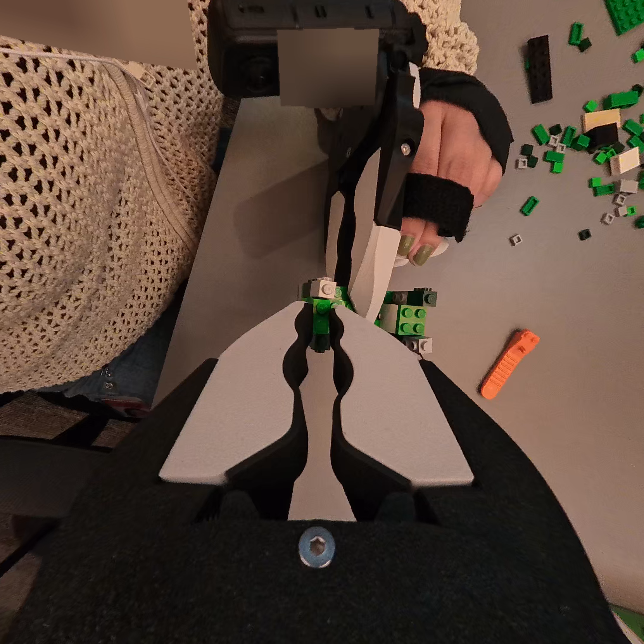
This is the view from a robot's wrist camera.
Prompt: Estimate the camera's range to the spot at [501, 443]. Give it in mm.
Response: Around 70mm.

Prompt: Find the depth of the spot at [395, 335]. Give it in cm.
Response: Around 17.3cm.

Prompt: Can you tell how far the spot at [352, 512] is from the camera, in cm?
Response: Around 29.3cm.

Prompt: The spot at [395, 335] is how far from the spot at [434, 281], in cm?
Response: Around 13.5cm.

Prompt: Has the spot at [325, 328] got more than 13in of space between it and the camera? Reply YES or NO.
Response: NO.

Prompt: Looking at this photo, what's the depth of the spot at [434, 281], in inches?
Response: Around 11.2in.

